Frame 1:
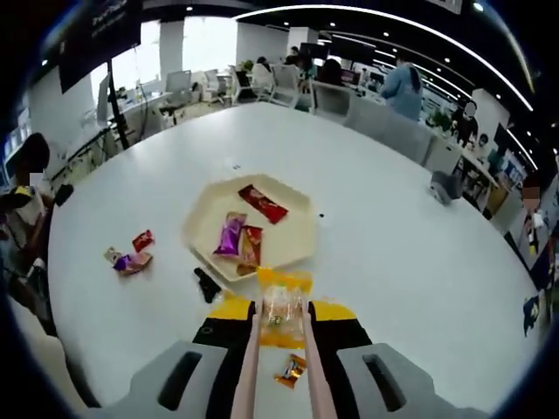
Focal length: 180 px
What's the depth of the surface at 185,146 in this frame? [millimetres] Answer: approximately 492 millimeters
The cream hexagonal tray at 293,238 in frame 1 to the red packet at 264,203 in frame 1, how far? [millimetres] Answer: approximately 82 millimeters
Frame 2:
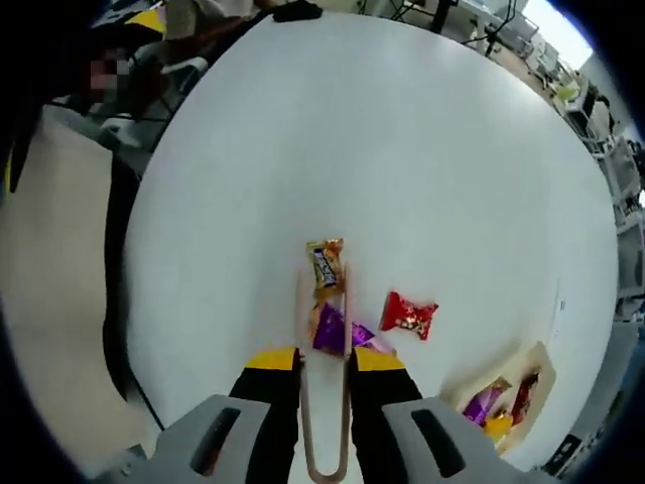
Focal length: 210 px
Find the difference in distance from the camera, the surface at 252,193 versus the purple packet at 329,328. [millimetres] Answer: approximately 35 millimeters
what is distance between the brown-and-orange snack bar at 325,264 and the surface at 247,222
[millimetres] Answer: approximately 74 millimeters
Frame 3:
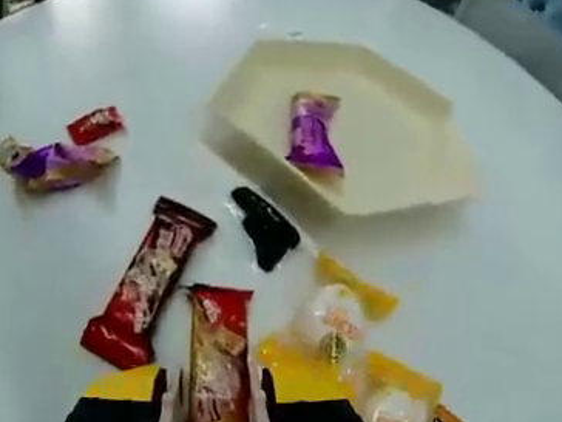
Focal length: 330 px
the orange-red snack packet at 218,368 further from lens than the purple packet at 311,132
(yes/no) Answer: no
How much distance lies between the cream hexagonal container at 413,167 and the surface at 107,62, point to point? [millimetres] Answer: approximately 303 millimeters
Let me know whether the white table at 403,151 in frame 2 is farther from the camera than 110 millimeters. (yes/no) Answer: yes
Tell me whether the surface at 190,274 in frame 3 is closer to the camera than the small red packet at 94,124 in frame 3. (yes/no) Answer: yes
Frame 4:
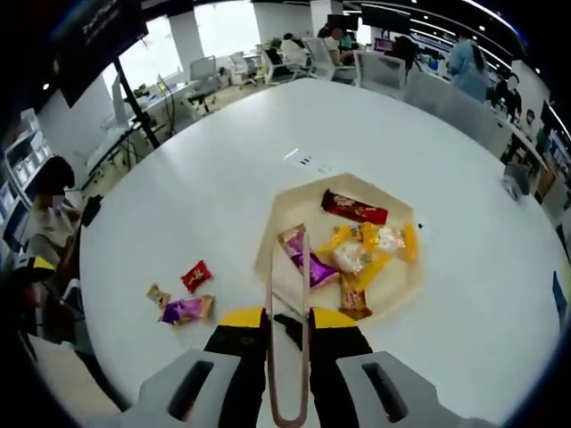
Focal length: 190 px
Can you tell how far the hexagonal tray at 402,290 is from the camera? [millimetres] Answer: approximately 181 millimeters
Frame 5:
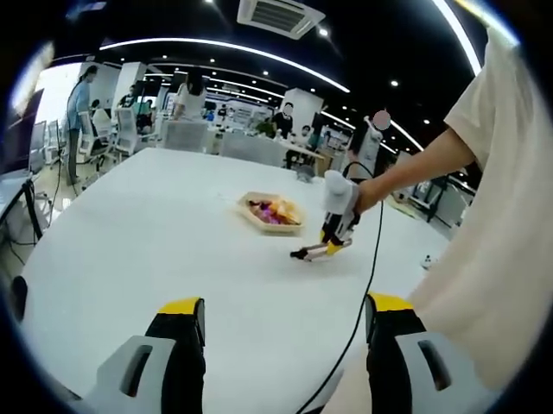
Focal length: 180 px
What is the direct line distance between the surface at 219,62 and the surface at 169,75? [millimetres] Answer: approximately 1652 millimeters
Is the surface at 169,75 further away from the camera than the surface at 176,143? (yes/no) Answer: yes
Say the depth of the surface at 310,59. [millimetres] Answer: approximately 2910 millimeters
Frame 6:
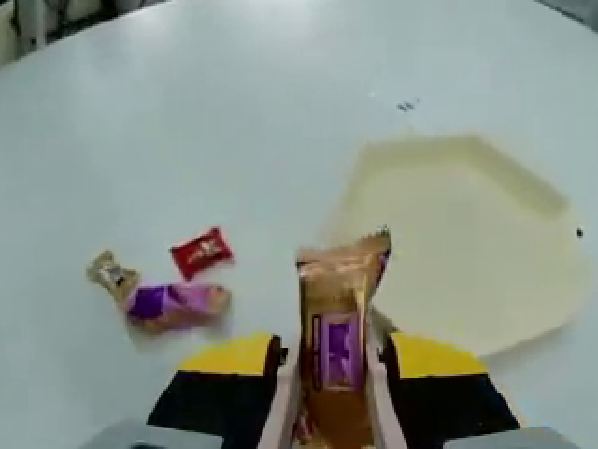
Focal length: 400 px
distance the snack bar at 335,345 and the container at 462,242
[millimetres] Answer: approximately 211 millimeters
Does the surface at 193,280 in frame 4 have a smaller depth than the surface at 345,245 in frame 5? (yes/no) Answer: yes
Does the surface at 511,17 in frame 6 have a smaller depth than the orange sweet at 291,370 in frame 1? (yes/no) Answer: no
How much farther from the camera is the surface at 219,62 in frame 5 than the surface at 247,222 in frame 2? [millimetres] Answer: 3516 millimeters
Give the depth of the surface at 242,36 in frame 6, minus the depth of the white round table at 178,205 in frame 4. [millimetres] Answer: 200 millimeters
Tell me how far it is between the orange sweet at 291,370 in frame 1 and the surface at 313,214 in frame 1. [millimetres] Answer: approximately 238 millimeters
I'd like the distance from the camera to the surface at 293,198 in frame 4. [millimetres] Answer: approximately 262 millimeters
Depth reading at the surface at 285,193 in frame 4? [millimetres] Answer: approximately 257 millimeters
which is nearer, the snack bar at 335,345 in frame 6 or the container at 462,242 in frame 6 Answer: the snack bar
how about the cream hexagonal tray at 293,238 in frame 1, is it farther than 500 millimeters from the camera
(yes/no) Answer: no
